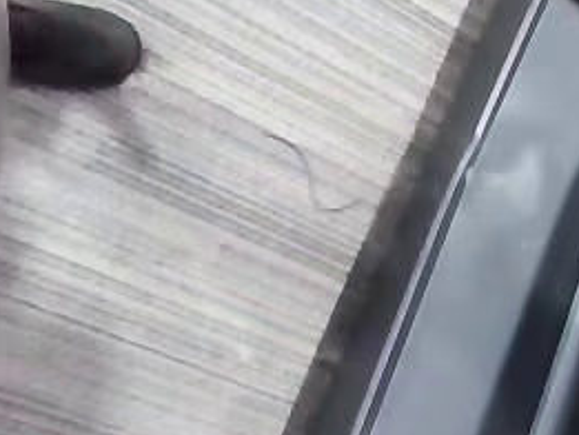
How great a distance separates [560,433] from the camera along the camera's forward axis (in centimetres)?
58.2

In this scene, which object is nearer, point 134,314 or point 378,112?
point 134,314

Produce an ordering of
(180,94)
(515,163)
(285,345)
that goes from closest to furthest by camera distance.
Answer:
(515,163) < (180,94) < (285,345)

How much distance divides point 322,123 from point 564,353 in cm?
29.3

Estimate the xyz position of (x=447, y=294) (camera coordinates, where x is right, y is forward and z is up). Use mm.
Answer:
(126, 543, -59)

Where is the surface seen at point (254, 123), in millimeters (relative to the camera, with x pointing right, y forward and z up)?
(-32, 620, 88)

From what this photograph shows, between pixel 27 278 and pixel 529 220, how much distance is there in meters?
0.417

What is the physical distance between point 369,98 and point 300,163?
95 millimetres

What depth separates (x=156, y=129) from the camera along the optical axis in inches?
23.42

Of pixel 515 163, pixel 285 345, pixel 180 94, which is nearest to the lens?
pixel 515 163

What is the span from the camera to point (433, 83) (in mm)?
671

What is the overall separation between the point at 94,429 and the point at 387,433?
245 millimetres

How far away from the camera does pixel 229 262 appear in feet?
2.050

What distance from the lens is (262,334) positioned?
0.640 m

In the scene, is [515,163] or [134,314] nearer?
[515,163]

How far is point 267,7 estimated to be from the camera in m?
0.614

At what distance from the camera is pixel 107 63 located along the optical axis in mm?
546

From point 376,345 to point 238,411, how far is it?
15.9 centimetres

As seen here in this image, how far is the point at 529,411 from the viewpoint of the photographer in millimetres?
573

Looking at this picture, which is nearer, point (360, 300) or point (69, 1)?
point (69, 1)

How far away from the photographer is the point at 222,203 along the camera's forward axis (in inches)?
24.35

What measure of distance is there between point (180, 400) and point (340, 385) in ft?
0.461

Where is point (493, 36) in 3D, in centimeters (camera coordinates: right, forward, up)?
(20.0, 62.9, 17.6)
